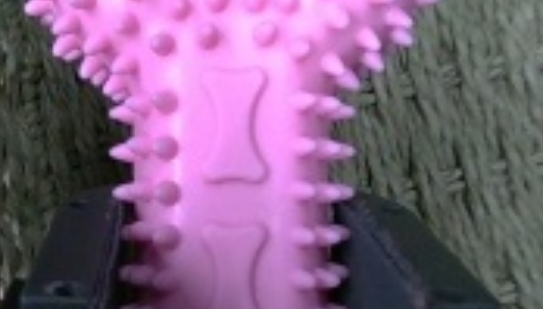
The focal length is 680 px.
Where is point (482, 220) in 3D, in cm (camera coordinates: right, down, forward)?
(4.7, 1.5, 16.4)

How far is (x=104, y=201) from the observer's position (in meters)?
0.09

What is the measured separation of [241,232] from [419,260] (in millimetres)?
20

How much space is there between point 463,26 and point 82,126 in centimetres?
9.2

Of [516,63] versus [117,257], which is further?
[516,63]

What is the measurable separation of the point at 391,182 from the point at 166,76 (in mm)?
92

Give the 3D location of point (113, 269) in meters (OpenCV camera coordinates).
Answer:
(-0.019, 0.014, 0.077)

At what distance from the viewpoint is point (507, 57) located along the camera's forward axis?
0.17 metres

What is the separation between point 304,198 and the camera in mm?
83

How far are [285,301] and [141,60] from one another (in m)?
0.03

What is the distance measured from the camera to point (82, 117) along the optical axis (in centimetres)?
16.3

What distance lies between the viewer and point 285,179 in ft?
0.27

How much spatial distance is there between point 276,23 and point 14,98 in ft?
0.30

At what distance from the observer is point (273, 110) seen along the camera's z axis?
0.08m

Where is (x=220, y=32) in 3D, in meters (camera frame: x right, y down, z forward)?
(-0.007, -0.015, 0.084)

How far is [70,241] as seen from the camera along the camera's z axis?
0.08 m

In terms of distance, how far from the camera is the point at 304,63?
0.09 metres

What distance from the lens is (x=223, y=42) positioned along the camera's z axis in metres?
0.08

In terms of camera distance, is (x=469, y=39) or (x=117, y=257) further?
(x=469, y=39)
